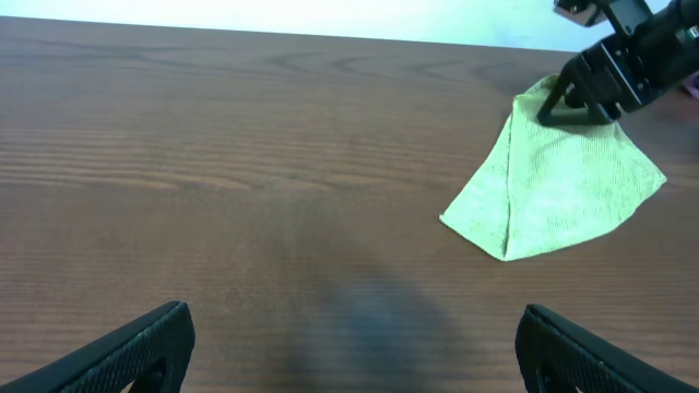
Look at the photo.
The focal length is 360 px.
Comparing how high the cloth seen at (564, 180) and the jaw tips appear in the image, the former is higher.
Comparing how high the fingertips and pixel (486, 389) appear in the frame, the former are higher.
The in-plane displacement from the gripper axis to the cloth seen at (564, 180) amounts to 0.219 metres right and 0.073 metres down.
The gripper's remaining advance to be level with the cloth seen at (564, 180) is 0.265 metres.
